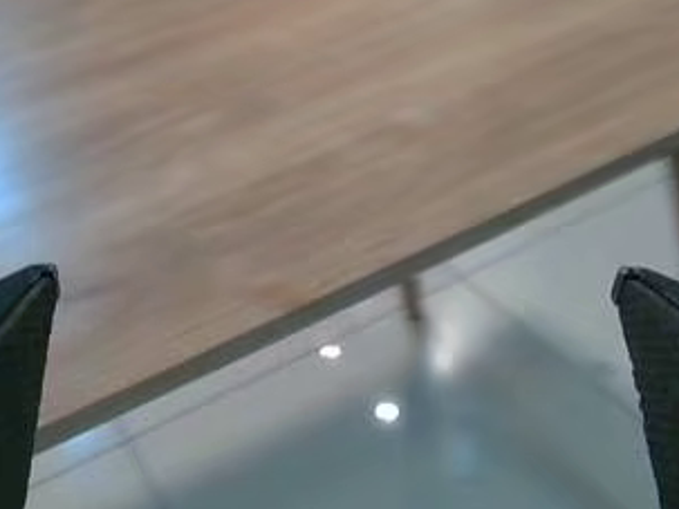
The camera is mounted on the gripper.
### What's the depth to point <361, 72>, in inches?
17.8 in.

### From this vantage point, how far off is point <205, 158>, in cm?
39.8 cm.

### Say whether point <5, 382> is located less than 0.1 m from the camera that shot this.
Yes.

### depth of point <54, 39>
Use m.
0.537 m.

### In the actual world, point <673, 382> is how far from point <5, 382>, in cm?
6.8 cm.

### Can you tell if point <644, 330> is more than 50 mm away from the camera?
Yes.

